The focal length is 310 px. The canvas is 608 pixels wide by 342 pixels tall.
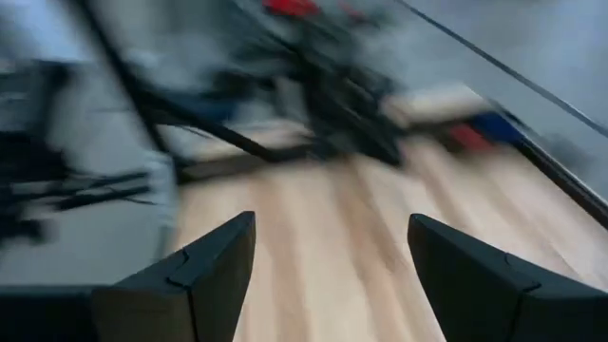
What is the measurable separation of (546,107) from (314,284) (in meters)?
2.38

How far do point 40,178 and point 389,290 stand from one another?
0.70 metres

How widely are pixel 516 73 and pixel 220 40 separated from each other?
8.026ft

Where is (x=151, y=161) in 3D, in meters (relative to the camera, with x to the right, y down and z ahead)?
(-0.313, -0.022, 0.633)

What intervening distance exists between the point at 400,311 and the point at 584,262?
0.28 m

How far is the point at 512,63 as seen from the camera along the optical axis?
2.62m

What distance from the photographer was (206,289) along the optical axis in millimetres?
66

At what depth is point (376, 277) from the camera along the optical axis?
48.3 centimetres

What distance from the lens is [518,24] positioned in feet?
10.32

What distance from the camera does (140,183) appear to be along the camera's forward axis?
70.7 centimetres

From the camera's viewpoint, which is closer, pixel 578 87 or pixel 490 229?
pixel 490 229

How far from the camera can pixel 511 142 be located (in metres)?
0.66

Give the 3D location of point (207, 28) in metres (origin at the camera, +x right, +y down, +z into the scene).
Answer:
(-0.412, -0.617, 1.316)

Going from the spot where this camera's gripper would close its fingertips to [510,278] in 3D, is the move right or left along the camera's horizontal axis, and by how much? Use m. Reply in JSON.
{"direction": "right", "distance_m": 0.031}

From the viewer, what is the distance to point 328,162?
2.289ft

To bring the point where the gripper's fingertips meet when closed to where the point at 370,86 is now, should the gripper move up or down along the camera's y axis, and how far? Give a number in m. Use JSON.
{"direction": "up", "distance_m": 0.151}

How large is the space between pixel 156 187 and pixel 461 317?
2.129 feet

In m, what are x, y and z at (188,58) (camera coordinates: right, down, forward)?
(-0.412, -0.407, 1.101)

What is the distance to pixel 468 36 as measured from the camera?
10.196 ft

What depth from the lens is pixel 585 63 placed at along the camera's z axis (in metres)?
2.46

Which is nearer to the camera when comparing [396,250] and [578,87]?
[396,250]

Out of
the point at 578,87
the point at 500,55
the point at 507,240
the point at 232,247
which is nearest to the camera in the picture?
the point at 232,247

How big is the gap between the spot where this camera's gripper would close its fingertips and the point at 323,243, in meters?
0.45

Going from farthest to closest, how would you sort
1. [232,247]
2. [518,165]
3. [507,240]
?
[518,165] → [507,240] → [232,247]

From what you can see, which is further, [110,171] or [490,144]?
[110,171]

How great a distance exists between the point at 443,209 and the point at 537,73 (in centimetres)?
261.8

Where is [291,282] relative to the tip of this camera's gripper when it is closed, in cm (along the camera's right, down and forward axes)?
(-3.2, 15.8, 38.7)
